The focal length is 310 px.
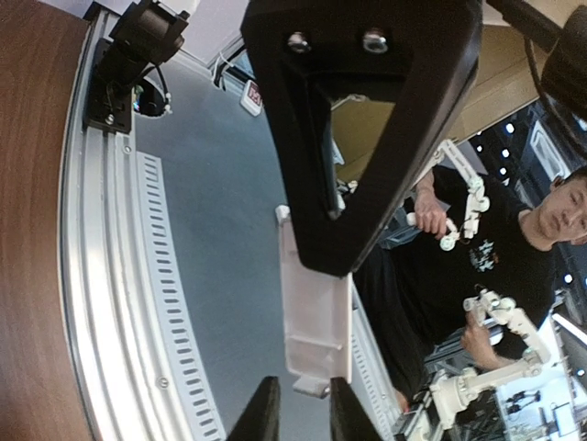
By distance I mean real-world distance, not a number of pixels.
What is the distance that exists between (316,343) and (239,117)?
62.0cm

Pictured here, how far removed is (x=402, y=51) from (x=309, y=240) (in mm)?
54

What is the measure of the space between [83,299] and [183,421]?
14.8cm

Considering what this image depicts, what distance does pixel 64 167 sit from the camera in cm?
25.8

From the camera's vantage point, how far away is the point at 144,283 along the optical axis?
0.287 m

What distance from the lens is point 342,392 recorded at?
0.259 ft

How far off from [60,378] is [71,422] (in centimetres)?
3.6

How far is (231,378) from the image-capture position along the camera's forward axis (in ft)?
1.032

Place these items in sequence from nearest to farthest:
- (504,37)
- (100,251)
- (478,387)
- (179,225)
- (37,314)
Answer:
(37,314), (100,251), (179,225), (478,387), (504,37)

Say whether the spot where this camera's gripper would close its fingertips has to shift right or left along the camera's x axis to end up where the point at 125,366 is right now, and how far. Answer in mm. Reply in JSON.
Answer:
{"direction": "left", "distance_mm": 159}

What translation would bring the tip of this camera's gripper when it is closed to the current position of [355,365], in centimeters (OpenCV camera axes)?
(10.0, 20.1, 44.5)

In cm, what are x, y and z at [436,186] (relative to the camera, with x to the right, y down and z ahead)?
(42.6, -13.6, 91.0)

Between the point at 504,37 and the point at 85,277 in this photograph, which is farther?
the point at 504,37

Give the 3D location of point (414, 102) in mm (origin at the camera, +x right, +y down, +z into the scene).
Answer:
(25, -28, 62)

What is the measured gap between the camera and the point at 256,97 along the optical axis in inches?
28.01

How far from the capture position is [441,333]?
903 mm

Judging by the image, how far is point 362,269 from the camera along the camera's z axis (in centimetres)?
85.8

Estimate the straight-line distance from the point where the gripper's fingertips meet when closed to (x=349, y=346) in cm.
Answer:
2.2

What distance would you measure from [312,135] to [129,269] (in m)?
0.273

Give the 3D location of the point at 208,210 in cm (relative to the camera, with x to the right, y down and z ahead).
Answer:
(-13.0, -2.7, 41.9)

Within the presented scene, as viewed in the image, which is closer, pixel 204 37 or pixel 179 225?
pixel 179 225

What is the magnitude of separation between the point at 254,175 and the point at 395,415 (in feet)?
1.903

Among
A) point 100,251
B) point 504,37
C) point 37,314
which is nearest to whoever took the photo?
point 37,314

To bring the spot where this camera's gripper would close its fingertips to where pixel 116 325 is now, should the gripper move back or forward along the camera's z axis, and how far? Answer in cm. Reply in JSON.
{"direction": "forward", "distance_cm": 14.7}

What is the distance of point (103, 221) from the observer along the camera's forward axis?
0.276 meters

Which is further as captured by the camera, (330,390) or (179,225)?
(179,225)

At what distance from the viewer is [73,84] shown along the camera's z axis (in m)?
0.299
